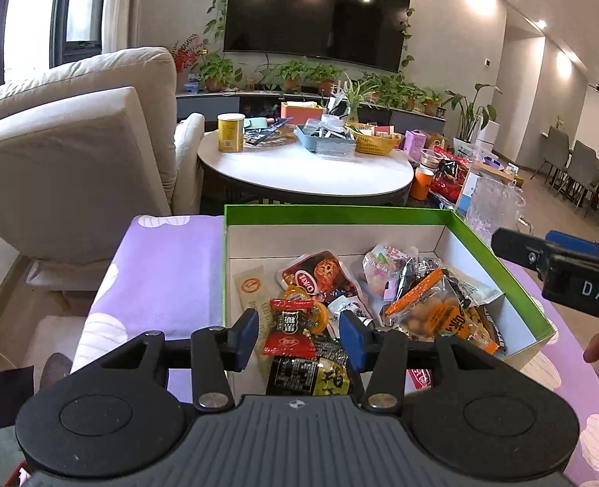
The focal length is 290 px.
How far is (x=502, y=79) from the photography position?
2.610 m

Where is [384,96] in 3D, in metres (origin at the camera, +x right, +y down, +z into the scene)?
(0.767, -1.320, 2.288)

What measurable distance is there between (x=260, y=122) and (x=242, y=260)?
0.851 m

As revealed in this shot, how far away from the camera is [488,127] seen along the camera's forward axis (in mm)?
2442

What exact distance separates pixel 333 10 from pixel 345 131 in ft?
5.820

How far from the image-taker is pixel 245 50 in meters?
1.941

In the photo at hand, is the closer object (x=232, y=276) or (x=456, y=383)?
(x=456, y=383)

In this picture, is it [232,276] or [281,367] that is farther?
[232,276]

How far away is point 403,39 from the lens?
2053 mm

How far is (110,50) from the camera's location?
1.364m

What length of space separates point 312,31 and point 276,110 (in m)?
0.791

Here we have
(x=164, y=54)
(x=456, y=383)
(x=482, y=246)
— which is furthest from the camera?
(x=164, y=54)

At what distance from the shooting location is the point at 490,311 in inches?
10.12

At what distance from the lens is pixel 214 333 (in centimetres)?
10.1

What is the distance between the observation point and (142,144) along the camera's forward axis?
16.51 inches

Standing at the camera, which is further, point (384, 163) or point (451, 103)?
point (451, 103)

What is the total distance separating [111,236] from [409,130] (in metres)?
2.605

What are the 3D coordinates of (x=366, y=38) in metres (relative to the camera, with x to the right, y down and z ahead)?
(0.589, -1.793, 2.018)

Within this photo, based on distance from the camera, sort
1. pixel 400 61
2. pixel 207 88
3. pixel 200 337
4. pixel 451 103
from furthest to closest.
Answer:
pixel 451 103
pixel 400 61
pixel 207 88
pixel 200 337

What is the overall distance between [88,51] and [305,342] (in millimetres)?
2253

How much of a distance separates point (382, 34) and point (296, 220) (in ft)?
8.600

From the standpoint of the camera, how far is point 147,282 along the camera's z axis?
26.4 cm

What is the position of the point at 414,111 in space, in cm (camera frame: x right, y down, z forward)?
(109.2, -125.6, 238.4)
